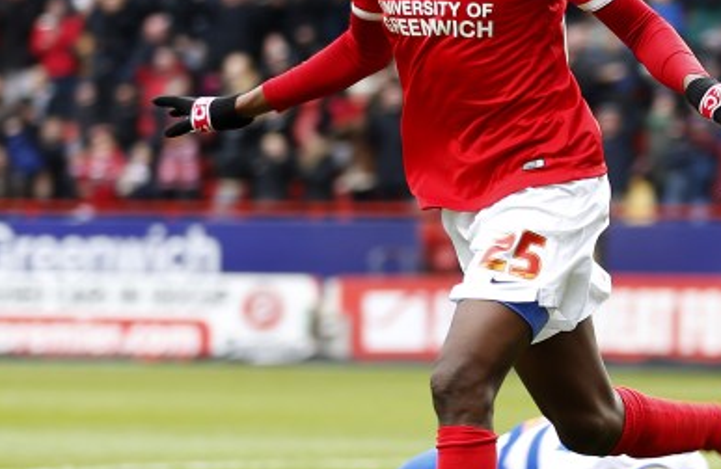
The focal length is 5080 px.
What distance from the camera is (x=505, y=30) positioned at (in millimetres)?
13120

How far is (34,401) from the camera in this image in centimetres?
3957

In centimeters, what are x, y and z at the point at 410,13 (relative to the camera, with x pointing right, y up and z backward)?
(13, 58, -1323)

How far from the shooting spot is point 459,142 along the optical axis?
43.2ft

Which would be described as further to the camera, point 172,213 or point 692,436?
point 172,213

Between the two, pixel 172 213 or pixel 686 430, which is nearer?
pixel 686 430

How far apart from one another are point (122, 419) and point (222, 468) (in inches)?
321

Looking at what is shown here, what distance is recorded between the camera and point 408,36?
13.3 m

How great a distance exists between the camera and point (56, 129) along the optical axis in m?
54.7

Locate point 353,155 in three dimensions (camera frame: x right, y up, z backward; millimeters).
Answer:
(-78, 830, -53219)

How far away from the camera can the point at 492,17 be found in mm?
13065

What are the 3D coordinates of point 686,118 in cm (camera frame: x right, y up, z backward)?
(331, 118, -5149)

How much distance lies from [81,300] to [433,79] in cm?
3967

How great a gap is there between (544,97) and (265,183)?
40.4 metres

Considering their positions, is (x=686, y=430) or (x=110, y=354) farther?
(x=110, y=354)

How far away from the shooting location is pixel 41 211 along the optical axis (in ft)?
176

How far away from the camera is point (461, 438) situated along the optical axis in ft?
40.4

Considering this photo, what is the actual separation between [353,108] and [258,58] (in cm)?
132

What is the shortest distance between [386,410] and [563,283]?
25.9 meters

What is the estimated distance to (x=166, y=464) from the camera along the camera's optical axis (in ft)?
91.7

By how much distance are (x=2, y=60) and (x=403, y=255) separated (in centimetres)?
654
